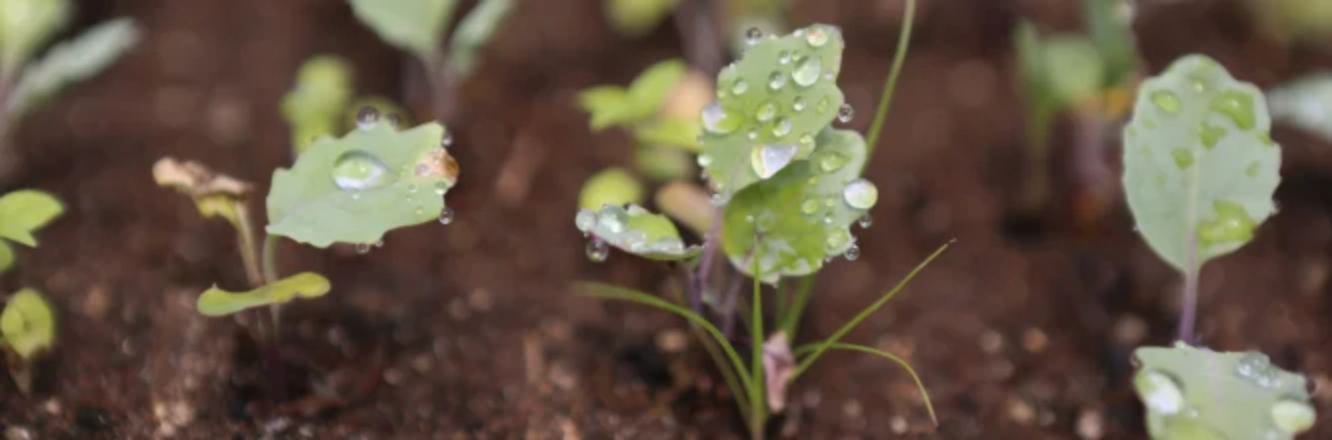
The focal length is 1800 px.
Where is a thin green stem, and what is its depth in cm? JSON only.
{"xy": [865, 315], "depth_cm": 22.7}
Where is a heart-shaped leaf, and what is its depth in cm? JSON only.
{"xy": [1199, 163], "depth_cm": 23.8}
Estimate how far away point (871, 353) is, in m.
0.266
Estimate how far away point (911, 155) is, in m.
0.312
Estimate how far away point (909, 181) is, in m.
0.306
